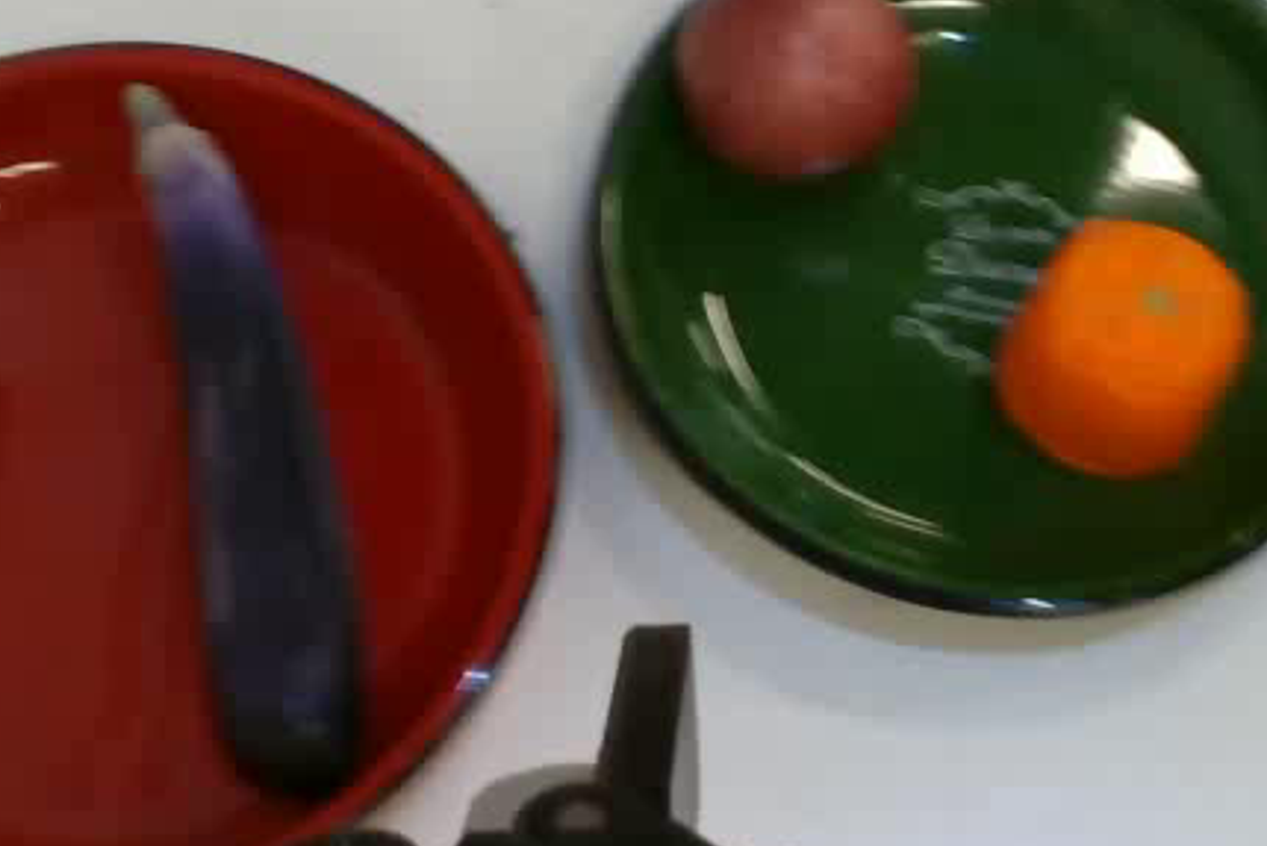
Input: How wide is the aubergine at (257, 455) where the fingers would close on it?
A) 33 mm B) 15 mm C) 7 mm D) 70 mm
Output: A
Input: Looking at this picture, how long is the aubergine at (257, 455)?
A) 81 mm B) 37 mm C) 387 mm D) 177 mm
Output: D
Input: Quick check: how far is the aubergine at (257, 455) from the red round fruit at (799, 63)?
A) 82 mm B) 119 mm C) 174 mm D) 254 mm
Output: C
Input: How broad is the orange fruit at (1124, 349)?
A) 57 mm B) 116 mm C) 28 mm
Output: A
